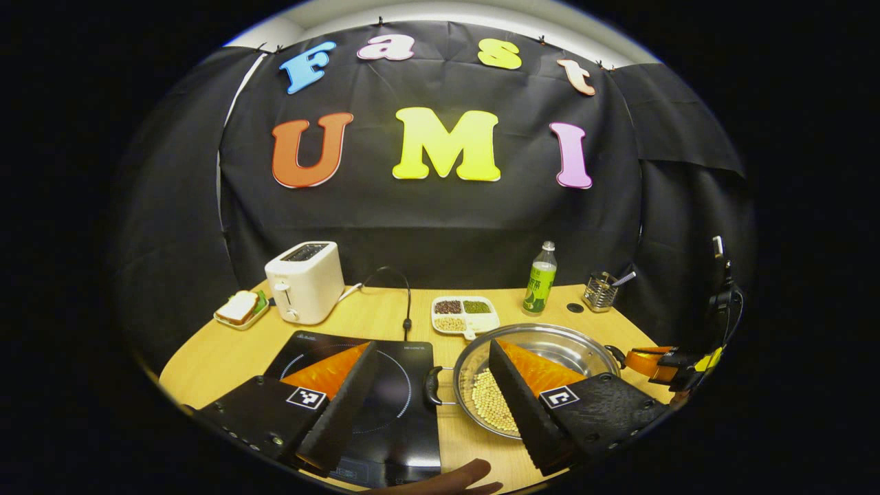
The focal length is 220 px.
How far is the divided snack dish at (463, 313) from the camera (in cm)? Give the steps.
Actual size ≈ 14.3 cm
Edges: (431, 317), (498, 317)
Apparent size = 498 - 431 = 67 px
Distance = focal length · actual size / apparent size = 220 · 14.3 / 67 = 47.0 cm
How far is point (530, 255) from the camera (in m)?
0.69
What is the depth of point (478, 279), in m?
0.71
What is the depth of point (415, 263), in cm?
67.6
